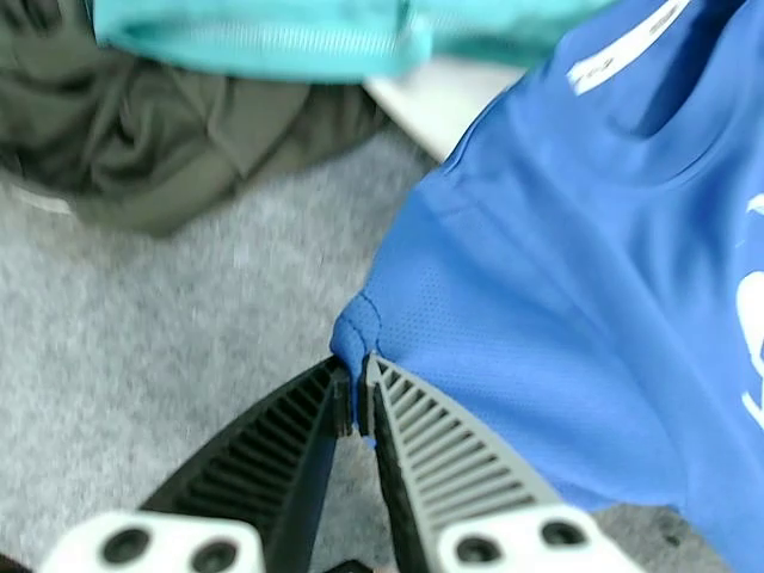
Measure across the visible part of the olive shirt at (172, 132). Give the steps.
True size ~ 7.5 cm
Edge pixels: (141, 232), (191, 72)
Size in the image = sqrt((191 - 141)**2 + (232 - 72)**2) = 168 px
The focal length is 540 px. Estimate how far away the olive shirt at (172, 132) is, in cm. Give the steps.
Distance = focal length * true size / size in the image = 540 * 7.5 / 168 = 24.1 cm
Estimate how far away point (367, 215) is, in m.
0.251
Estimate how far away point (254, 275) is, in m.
0.253
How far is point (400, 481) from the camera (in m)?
0.090
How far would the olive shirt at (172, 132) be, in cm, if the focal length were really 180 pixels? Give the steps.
Distance = focal length * true size / size in the image = 180 * 7.5 / 168 = 8.0 cm
